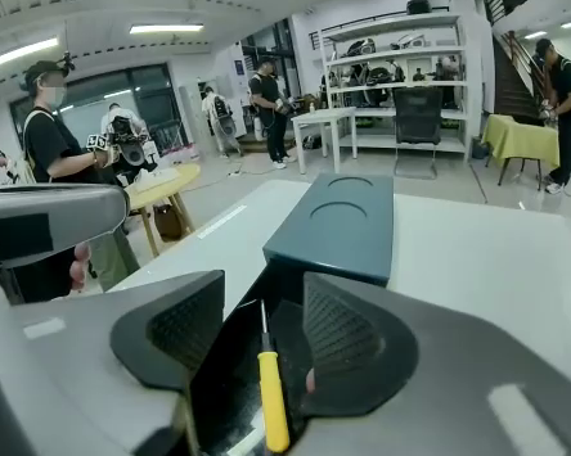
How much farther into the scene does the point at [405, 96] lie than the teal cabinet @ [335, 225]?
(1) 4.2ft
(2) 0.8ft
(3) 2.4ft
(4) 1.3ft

(1) 4.2ft

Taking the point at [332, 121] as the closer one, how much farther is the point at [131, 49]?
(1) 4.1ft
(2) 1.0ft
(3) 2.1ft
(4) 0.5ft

(2) 1.0ft

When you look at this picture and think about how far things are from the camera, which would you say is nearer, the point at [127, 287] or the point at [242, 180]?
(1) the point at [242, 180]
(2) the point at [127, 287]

(2) the point at [127, 287]

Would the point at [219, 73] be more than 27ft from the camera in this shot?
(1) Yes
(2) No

(2) No

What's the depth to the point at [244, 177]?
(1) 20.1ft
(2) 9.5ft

(2) 9.5ft

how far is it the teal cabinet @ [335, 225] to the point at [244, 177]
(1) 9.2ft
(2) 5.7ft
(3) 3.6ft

(1) 9.2ft

